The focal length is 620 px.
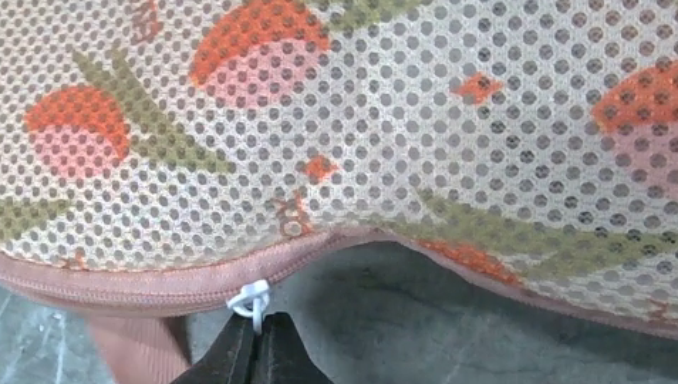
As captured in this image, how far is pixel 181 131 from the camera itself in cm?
13.4

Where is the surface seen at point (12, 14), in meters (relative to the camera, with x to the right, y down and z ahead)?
(-0.080, -0.043, 0.148)

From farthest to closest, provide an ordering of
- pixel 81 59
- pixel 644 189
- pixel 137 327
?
pixel 137 327 → pixel 81 59 → pixel 644 189

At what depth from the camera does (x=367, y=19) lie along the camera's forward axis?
0.129 metres

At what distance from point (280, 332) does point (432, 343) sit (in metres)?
0.050

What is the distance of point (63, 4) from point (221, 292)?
0.258 feet

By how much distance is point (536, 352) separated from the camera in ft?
0.481

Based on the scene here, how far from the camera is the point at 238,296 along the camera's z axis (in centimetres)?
12.9

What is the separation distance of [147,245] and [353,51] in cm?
6.1

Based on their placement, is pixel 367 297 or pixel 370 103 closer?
pixel 370 103

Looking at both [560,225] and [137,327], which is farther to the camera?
[137,327]

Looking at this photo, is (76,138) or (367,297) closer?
(76,138)

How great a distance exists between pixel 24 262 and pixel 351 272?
8.0 cm

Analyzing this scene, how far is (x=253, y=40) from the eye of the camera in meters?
0.133

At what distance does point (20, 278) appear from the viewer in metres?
0.135

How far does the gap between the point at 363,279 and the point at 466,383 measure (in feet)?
0.118

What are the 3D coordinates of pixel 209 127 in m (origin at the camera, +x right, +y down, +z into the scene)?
(-0.028, -0.014, 0.132)

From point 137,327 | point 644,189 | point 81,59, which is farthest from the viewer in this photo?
point 137,327

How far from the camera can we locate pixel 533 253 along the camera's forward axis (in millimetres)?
122

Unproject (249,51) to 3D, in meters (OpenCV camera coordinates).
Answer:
(-0.019, -0.029, 0.132)

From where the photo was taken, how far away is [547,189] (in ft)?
0.397

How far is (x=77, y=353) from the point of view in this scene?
0.605ft

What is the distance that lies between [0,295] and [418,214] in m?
0.149
